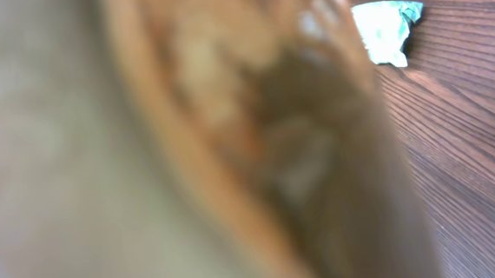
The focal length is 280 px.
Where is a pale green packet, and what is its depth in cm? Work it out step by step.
Position in the image: (386, 18)
Edges: (387, 1), (387, 62)
Size in the image = 62 - 1 = 61 px
Real size ~ 6.9 cm
Depth = focal length * real size / size in the image = 280 * 6.9 / 61 = 31.7 cm
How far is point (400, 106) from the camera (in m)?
0.314
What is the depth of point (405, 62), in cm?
29.4
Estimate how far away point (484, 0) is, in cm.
26.7
